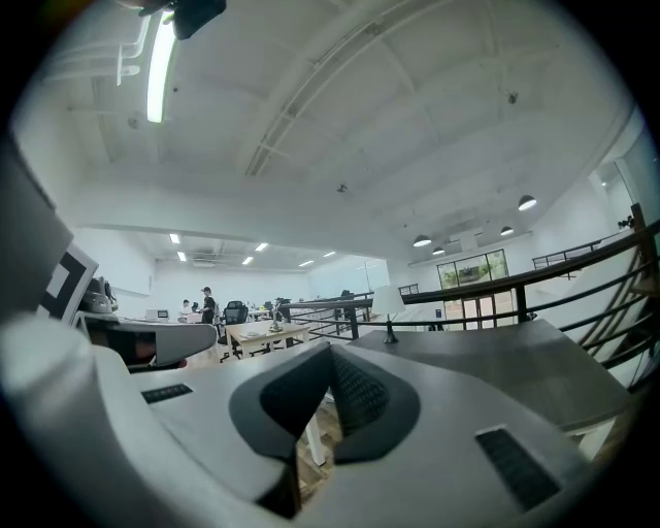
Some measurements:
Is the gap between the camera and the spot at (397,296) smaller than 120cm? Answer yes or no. Yes
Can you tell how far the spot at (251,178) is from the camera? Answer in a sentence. The camera is separated from the spot at (251,178) by 261.5cm.
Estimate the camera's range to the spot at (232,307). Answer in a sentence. In camera coordinates, the spot at (232,307) has a depth of 293.0cm.
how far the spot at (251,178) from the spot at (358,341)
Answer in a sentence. The distance of the spot at (251,178) from the spot at (358,341) is about 321.4cm.
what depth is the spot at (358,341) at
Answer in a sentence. The range from the camera to the spot at (358,341) is 102.2cm.
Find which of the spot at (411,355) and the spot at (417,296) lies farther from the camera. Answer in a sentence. In terms of distance to the camera, between the spot at (411,355) and the spot at (417,296) the larger belongs to the spot at (417,296).
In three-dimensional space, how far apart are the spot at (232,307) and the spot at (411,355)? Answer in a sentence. The distance from the spot at (232,307) to the spot at (411,355) is 339.5cm.
